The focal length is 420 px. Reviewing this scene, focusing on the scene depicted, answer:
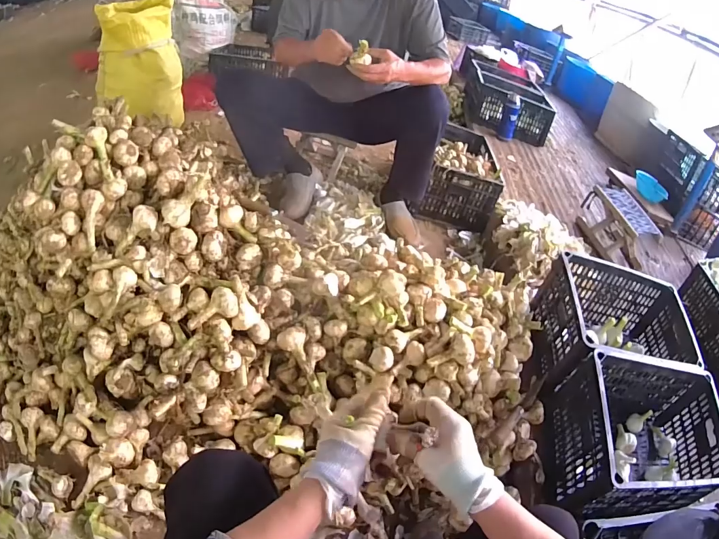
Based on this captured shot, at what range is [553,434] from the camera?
0.796m

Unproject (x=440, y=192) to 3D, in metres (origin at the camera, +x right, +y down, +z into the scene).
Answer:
(0.274, -0.253, 1.366)

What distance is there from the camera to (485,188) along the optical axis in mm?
1318

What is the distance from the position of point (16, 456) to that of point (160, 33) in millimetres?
1407

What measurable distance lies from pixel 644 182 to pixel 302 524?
197.5cm

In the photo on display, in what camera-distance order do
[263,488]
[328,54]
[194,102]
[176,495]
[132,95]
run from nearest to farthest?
[176,495]
[263,488]
[328,54]
[132,95]
[194,102]

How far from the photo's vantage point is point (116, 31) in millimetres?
1073

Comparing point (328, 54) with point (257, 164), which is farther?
point (257, 164)

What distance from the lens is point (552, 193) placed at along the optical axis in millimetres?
1570

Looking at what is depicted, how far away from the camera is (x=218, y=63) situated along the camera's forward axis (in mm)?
1795

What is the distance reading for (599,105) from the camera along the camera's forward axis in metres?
2.655

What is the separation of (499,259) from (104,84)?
4.928 feet

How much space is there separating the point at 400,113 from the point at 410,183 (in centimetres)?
21.6

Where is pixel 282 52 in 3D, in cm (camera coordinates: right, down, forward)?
(-18.8, -58.3, 100.5)

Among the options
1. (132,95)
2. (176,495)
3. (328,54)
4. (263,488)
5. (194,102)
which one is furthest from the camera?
(194,102)

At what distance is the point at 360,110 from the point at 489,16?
4.782 meters

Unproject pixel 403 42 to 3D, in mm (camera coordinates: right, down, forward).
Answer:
(147, -643, 1074)

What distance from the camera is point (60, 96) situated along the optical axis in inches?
65.06

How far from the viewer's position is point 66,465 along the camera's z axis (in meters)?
0.620

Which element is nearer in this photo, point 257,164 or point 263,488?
point 263,488

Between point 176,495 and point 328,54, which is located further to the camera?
point 328,54

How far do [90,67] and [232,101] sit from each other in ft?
5.252

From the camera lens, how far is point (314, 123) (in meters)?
1.257
